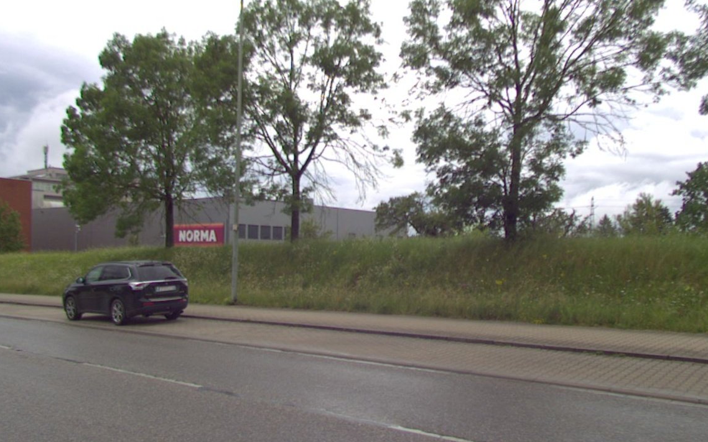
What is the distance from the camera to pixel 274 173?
2952cm

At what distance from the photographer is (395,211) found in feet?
215

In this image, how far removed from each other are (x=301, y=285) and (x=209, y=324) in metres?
6.22

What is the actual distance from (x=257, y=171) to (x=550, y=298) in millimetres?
14607

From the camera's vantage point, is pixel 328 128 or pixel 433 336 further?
pixel 328 128

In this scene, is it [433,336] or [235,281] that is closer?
[433,336]

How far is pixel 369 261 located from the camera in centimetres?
2188

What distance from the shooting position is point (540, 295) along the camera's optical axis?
1650 centimetres

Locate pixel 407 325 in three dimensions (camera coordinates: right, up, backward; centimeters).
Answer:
(124, -232, -1411)

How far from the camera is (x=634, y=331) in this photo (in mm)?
12366

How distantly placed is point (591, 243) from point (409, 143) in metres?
6.33

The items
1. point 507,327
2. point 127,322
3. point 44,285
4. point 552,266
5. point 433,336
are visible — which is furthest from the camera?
point 44,285

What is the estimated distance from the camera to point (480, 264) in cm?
1921

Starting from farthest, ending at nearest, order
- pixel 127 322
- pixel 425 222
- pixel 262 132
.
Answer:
1. pixel 425 222
2. pixel 262 132
3. pixel 127 322

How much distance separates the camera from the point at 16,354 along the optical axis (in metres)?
10.6

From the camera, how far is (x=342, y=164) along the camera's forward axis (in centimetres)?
2813

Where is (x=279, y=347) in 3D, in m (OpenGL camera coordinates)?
(-1.43, -2.35, -11.73)

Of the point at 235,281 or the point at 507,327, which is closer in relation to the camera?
the point at 507,327

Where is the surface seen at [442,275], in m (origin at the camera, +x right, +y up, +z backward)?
(2.79, -1.68, -19.41)

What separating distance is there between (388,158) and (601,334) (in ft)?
60.9

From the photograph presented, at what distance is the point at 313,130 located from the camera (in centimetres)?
2319

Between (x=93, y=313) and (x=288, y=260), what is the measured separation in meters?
9.77

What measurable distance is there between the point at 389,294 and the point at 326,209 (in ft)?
33.8
